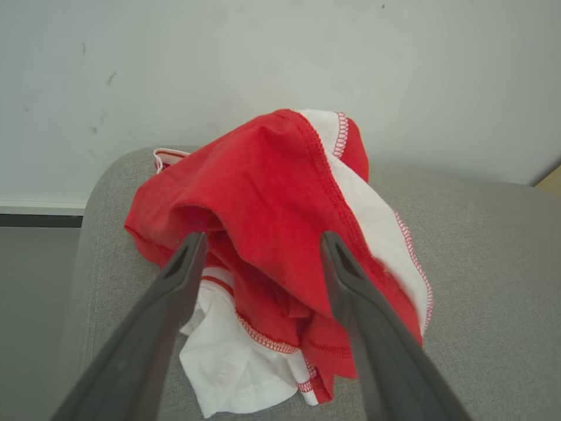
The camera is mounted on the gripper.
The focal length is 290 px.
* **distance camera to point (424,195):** 18 inches
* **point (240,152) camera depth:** 5 inches
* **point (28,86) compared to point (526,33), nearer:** point (28,86)
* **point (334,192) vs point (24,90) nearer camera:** point (334,192)
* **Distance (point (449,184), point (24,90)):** 27 inches
